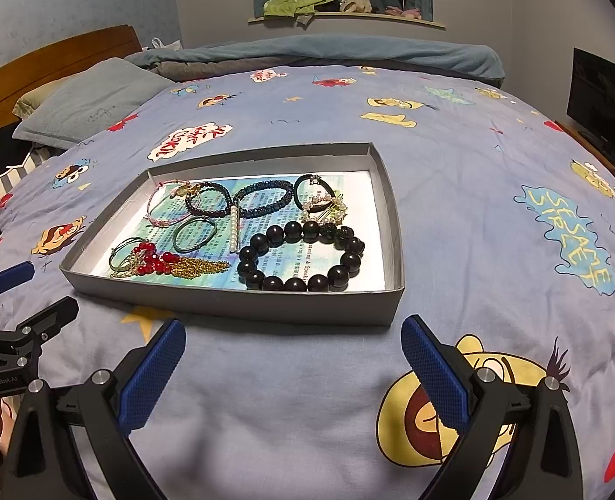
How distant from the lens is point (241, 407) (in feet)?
0.468

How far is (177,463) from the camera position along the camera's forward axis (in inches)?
4.71

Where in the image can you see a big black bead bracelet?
(301, 257)

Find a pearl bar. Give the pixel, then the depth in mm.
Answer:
(234, 228), 230 mm

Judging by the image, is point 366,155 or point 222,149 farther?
point 222,149

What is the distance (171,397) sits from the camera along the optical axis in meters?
0.147

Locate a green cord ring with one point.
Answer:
(195, 233)

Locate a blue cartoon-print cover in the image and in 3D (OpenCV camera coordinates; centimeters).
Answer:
(491, 222), at (17.8, -2.6, 21.5)

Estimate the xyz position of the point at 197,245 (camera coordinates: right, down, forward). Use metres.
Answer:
(-0.097, -0.004, 0.224)

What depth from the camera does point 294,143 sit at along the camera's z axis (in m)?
0.367

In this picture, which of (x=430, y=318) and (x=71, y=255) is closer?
(x=430, y=318)

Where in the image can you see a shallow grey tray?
(250,305)

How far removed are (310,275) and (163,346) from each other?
0.121 metres

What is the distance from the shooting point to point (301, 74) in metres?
0.803

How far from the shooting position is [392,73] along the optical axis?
801 mm

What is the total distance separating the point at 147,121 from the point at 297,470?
79.4 cm

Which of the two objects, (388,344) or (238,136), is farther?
(238,136)

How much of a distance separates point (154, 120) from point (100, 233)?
0.514 metres

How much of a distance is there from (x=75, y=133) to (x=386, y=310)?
93.8 cm

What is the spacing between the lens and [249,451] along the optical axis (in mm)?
127

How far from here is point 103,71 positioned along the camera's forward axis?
2.357ft

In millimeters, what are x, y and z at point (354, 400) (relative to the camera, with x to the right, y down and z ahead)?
(28, 86, 136)

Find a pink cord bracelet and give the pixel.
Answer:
(165, 204)
